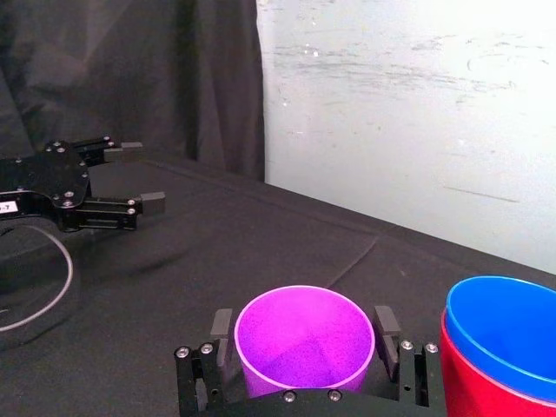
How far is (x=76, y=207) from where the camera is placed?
0.245 m

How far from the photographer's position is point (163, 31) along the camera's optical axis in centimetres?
67.8

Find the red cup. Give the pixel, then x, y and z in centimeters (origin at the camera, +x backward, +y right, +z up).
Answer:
(460, 382), at (-14.5, 7.7, -7.2)

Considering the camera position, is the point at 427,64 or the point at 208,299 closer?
the point at 208,299

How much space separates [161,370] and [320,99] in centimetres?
65.8

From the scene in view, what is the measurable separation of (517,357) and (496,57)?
20.62 inches

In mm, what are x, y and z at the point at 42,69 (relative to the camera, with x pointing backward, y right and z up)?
(-591, -417, 253)

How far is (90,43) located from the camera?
62.0 cm

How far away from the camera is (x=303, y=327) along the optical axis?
18.4cm

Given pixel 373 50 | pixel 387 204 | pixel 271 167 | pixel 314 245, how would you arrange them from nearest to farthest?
pixel 314 245 → pixel 373 50 → pixel 387 204 → pixel 271 167

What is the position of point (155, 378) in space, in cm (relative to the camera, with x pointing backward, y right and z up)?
(-22.7, -8.4, -11.0)

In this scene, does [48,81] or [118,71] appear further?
[118,71]

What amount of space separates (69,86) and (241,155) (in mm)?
377

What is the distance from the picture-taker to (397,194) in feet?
2.356

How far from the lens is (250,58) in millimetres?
761

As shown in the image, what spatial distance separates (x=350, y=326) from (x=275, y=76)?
748 millimetres

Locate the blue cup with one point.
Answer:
[504, 326]

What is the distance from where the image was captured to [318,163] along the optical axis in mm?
821

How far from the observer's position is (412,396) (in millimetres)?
131
